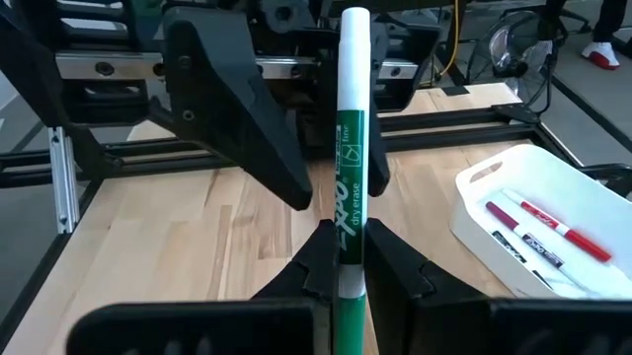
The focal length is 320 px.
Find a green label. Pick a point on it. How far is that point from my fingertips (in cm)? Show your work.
Where the fingertips would meet: at (352, 233), depth ≈ 10.9 cm
Green label: at (348, 148), depth ≈ 9.5 cm
Forward = object depth - fingertip depth = 9.5 - 10.9 = -1.4 cm
Right of the fingertips ≈ -0.3 cm
Down from the fingertips ≈ -2.7 cm
Total distance = sqrt(forward^2 + right^2 + down^2) = sqrt((-1.4)^2 + (-0.3)^2 + (-2.7)^2) = 3.1 cm
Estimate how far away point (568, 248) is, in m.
0.386
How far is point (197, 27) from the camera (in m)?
0.111
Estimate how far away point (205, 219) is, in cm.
46.1
